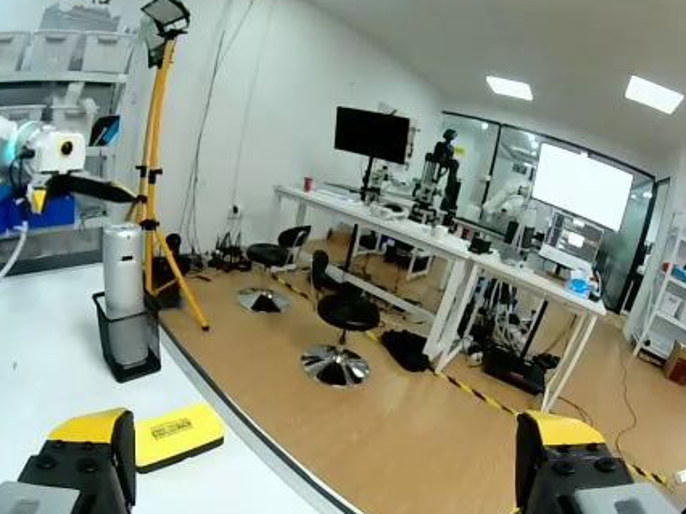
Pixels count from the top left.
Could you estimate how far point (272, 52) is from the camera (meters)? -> 2.67
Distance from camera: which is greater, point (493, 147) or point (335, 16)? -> point (493, 147)
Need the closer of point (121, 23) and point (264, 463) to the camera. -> point (264, 463)
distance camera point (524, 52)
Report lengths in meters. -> 2.69
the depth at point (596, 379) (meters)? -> 2.16
